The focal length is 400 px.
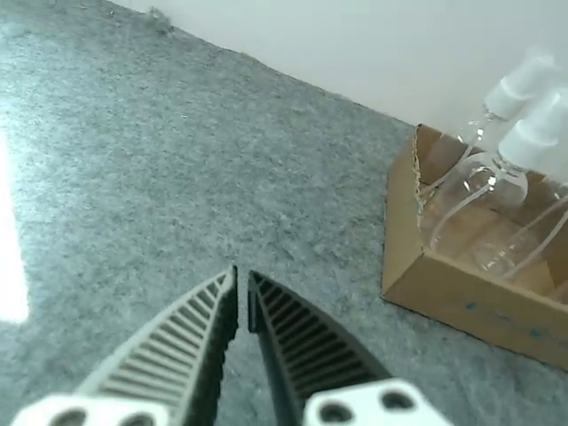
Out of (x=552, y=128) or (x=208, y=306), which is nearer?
(x=208, y=306)

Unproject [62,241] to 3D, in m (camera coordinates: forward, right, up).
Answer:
(0.228, -0.125, -0.015)

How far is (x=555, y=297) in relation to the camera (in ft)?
1.06

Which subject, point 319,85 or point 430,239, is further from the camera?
point 319,85

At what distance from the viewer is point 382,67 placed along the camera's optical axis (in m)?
0.43

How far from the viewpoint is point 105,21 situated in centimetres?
41.2

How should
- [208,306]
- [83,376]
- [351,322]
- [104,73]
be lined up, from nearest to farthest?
1. [208,306]
2. [83,376]
3. [351,322]
4. [104,73]

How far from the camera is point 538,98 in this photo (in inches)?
9.76

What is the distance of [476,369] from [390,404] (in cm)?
20.2

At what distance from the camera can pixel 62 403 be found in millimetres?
72

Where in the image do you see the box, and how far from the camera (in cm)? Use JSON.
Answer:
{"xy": [462, 297], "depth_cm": 23.9}

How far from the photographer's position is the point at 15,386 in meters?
0.17

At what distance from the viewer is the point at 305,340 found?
3.79 inches

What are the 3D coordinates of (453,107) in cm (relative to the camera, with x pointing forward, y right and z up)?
(44.0, 18.6, 11.7)

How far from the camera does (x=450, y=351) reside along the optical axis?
248 millimetres

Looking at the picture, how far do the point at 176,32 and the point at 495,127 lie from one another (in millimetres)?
339

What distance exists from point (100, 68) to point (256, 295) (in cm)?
31.9

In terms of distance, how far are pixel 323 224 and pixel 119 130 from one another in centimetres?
17.1
